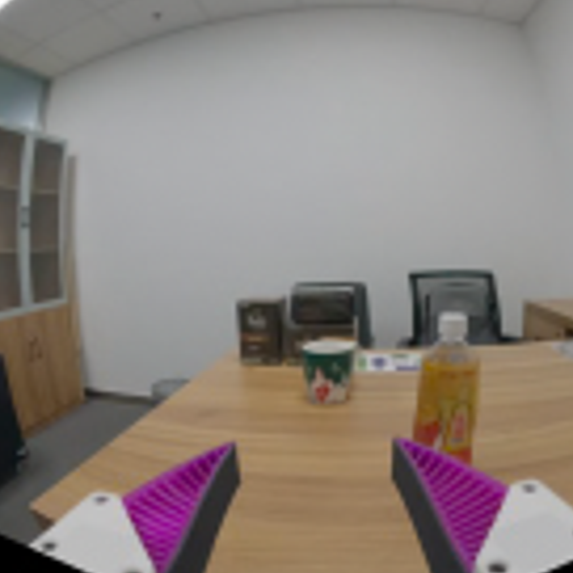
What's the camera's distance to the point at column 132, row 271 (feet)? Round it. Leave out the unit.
7

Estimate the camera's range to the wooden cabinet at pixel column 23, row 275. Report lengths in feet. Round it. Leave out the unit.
6

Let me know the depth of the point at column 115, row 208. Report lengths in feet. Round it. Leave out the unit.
7

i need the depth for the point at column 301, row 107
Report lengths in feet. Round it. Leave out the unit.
6

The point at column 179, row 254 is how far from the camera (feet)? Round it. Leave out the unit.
7

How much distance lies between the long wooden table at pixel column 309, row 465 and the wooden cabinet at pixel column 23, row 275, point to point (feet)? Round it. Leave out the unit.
7

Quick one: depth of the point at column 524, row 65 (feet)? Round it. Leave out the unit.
6

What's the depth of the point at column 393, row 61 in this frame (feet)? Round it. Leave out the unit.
6

